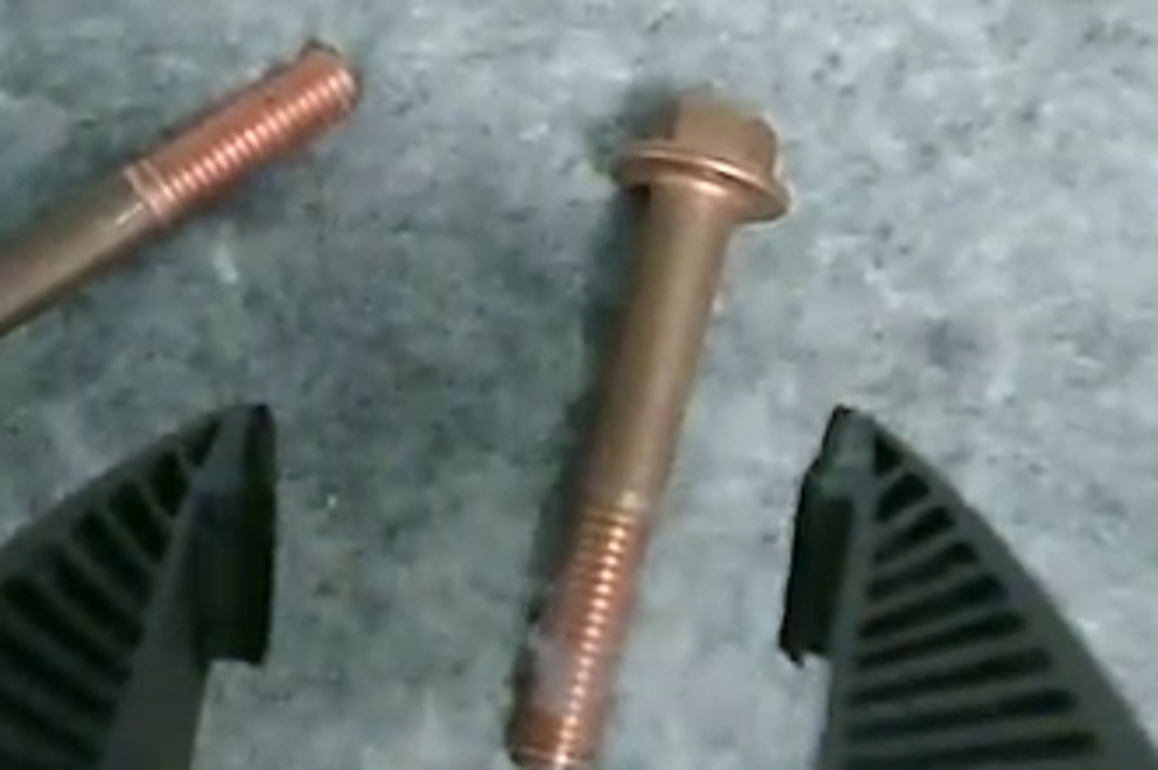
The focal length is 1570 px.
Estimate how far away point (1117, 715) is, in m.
0.091
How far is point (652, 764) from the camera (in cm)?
16.0
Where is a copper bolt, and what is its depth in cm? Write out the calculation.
Location: (711, 166)
Opposite edges: (511, 739), (729, 107)
Apparent size = √((729 − 511)² + (739 − 107)²) = 669 px
Physical size ≈ 7.0 cm
Distance = focal length × physical size / apparent size = 1570 × 7.0 / 669 = 16.4 cm
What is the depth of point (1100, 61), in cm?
18.4
